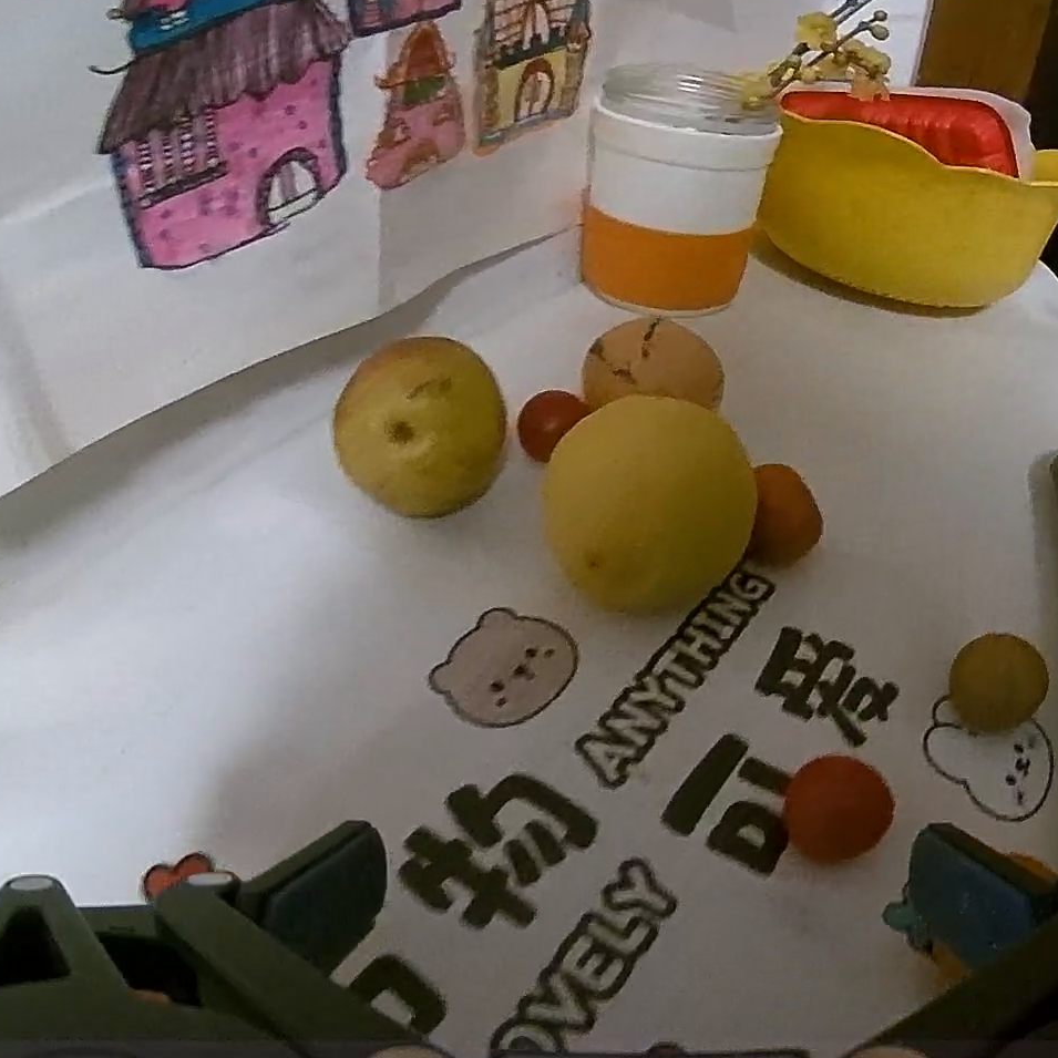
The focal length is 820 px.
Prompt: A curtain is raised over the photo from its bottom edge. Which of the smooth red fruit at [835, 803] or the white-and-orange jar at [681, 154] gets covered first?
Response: the smooth red fruit

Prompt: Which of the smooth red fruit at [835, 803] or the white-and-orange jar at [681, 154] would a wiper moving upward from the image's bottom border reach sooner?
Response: the smooth red fruit

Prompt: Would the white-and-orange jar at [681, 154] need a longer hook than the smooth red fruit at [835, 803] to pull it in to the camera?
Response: yes

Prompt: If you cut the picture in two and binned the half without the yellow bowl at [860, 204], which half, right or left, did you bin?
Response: left

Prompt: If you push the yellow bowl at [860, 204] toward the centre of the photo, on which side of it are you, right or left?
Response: right

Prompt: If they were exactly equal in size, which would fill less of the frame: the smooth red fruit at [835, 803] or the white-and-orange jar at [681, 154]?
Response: the white-and-orange jar

